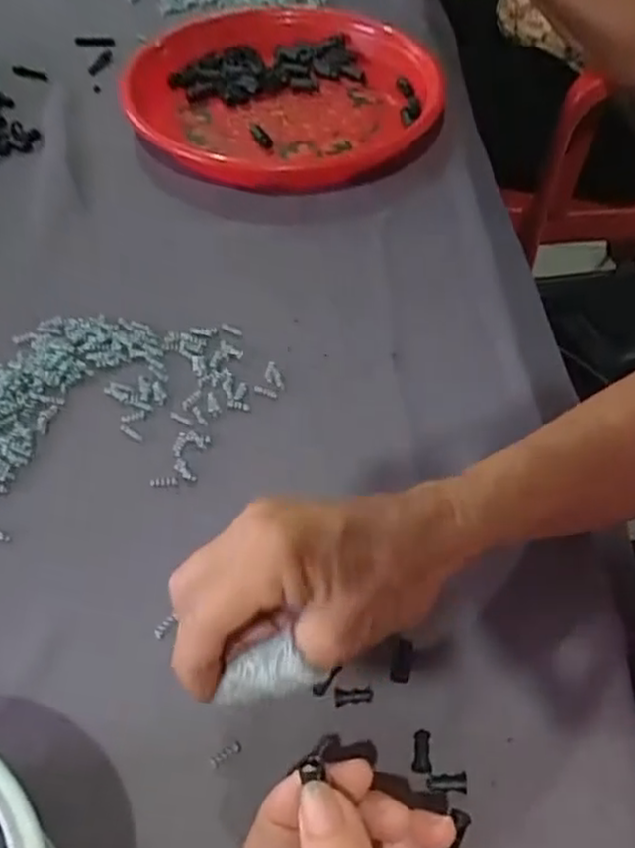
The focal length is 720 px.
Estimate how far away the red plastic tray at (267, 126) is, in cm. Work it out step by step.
Edges: (120, 99), (445, 99)
True span: about 26.8 cm
Apparent span = 445 - 120 = 325 px
Depth = focal length * true span / apparent span = 720 * 26.8 / 325 = 59.4 cm
